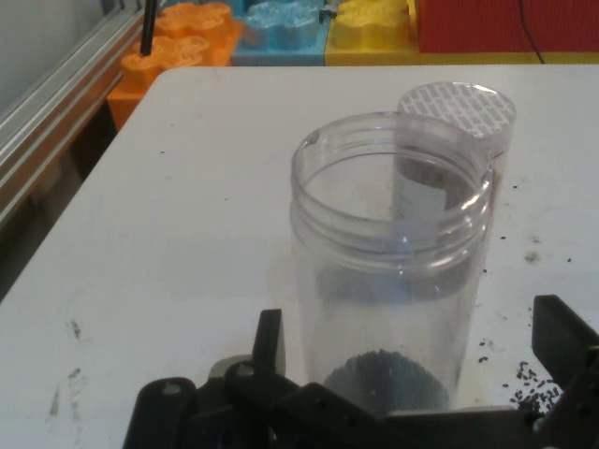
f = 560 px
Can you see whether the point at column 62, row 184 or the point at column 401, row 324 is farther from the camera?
The point at column 62, row 184.
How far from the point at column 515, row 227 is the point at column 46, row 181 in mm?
636 millimetres.
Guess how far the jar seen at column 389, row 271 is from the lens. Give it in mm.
161 millimetres.
